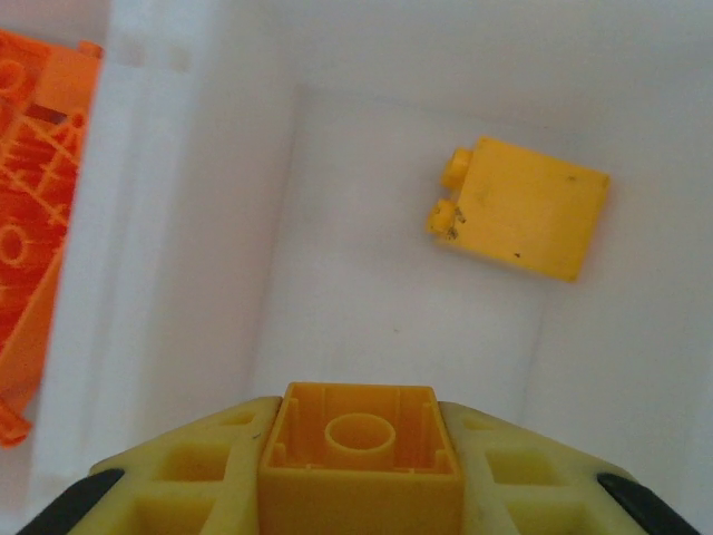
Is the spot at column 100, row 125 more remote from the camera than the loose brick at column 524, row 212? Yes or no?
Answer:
no
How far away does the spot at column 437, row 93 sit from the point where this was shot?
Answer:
approx. 13.9 centimetres
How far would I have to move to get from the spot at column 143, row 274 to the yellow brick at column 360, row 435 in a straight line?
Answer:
approx. 5.2 centimetres
